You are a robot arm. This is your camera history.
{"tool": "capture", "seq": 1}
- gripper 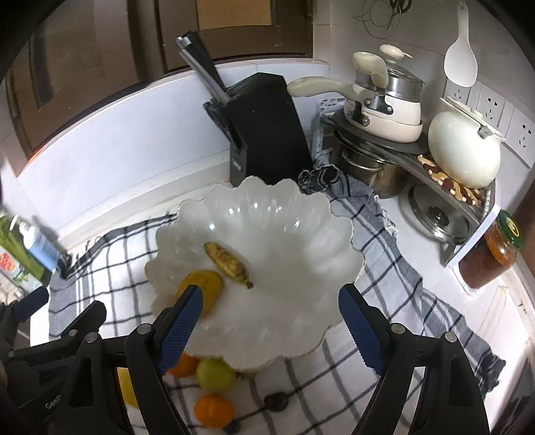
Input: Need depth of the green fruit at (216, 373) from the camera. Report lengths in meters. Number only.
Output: 0.182
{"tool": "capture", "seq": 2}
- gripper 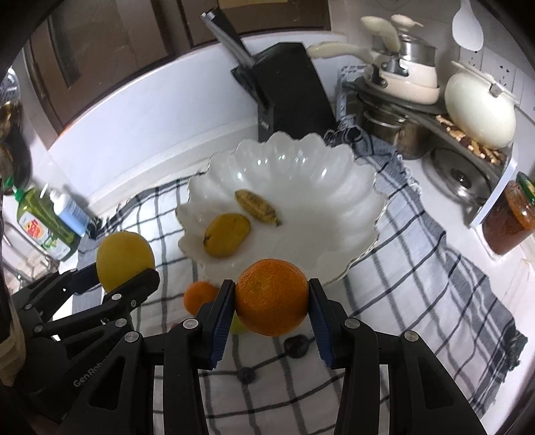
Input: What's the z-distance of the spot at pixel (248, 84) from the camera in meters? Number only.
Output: 0.292
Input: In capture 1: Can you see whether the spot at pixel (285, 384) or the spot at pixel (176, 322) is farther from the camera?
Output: spot at pixel (285, 384)
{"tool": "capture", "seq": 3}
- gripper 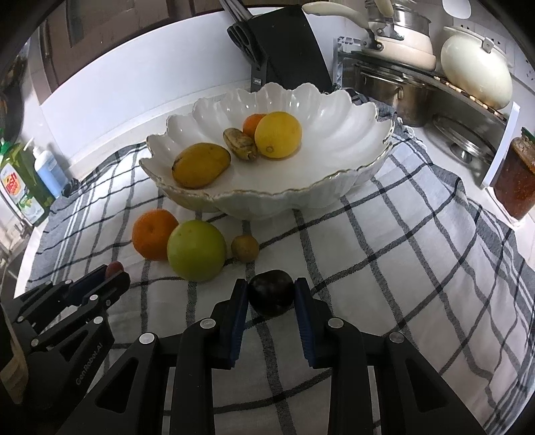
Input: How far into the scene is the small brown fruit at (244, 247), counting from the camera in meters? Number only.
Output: 0.158
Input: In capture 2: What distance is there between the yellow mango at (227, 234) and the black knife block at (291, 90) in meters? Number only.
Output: 0.267
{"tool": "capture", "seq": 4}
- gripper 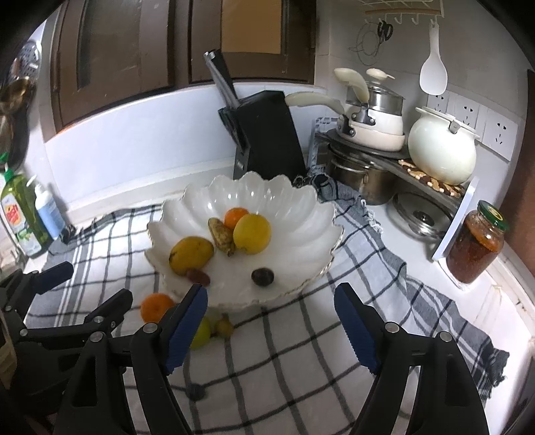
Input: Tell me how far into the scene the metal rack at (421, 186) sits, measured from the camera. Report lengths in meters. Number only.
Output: 0.284
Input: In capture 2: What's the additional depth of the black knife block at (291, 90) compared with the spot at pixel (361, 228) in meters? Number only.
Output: 0.049
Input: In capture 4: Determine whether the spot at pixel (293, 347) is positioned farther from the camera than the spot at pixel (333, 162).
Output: No.
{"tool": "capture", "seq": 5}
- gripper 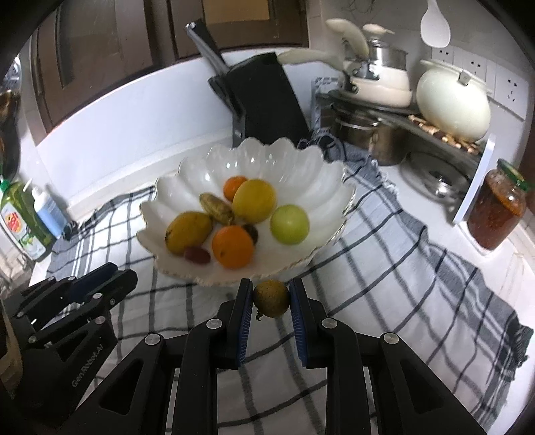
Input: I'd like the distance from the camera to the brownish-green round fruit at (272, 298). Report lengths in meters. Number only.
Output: 0.110
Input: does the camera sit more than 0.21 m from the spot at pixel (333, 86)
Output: Yes.
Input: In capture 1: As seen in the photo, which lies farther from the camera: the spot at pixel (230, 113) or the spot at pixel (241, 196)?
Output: spot at pixel (241, 196)
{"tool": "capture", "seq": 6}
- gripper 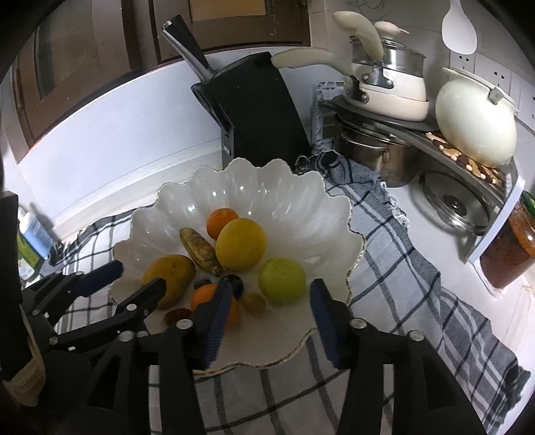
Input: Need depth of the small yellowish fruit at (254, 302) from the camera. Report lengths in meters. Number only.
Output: 0.203
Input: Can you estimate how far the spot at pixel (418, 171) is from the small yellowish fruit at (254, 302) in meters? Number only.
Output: 0.388
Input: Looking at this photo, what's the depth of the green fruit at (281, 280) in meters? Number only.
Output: 0.190
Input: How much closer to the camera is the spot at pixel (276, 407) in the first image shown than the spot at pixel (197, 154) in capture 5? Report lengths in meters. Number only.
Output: 0.276
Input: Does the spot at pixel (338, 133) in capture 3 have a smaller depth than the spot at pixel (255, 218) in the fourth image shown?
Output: Yes.
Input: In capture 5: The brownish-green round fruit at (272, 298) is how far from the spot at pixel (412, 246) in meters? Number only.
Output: 0.227
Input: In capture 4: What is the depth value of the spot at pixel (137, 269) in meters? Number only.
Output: 0.290
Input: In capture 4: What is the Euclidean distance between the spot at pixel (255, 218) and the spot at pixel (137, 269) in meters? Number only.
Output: 0.218
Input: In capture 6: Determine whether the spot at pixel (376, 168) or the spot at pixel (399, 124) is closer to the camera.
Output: spot at pixel (399, 124)
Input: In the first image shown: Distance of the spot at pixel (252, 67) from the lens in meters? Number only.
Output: 0.313
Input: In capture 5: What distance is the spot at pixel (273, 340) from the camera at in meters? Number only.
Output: 0.186
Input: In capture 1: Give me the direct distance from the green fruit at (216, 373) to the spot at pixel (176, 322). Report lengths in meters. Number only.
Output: 0.158
